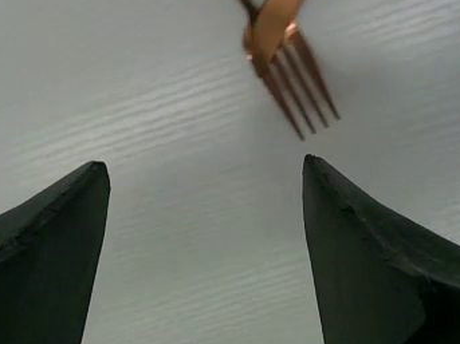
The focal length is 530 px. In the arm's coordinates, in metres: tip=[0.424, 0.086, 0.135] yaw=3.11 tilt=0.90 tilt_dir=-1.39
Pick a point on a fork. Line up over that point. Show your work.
Fork: at (278, 83)
Going straight down, the gripper lands at: (270, 142)
Error right in the image ≈ 0.005 m
Error up in the image ≈ 0.027 m
Image right, in the arm's axes = (cos(yaw), sin(yaw)) = (cos(3.11), sin(3.11)) = (-1.000, 0.032)
Image up, in the arm's axes = (-sin(yaw), cos(yaw)) = (-0.032, -1.000)
Move = error right × image right + error up × image up = 0.005 × (-1.000, 0.032) + 0.027 × (-0.032, -1.000) = (-0.006, -0.027) m
Target = tip + move = (0.424, 0.086) + (-0.006, -0.027) = (0.418, 0.059) m
Length of the move = √((-0.006)² + (-0.027)²) = 0.028 m
Lined up before the move (within 0.02 m)? 0.028 ≥ 0.02, so no
